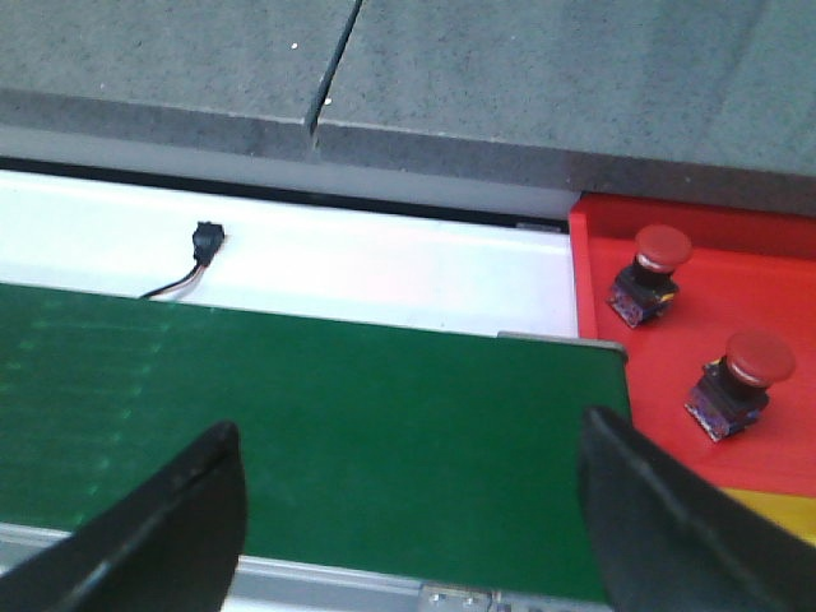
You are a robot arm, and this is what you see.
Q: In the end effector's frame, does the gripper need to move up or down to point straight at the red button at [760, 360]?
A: Move down.
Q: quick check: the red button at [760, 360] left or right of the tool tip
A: right
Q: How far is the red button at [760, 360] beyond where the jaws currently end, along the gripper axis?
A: About 240 mm along the axis.
